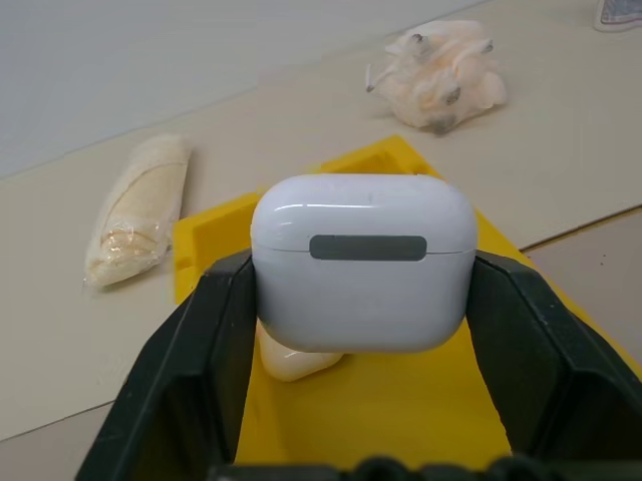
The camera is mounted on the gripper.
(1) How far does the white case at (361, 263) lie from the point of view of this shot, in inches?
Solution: Approx. 3.3 in
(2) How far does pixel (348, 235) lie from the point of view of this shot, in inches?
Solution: Approx. 3.3 in
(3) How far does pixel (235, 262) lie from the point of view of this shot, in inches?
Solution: Approx. 3.5 in
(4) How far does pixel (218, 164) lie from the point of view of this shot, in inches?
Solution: Approx. 14.7 in
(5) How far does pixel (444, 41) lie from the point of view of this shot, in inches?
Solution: Approx. 11.9 in
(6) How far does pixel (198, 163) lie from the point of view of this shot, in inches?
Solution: Approx. 15.2 in
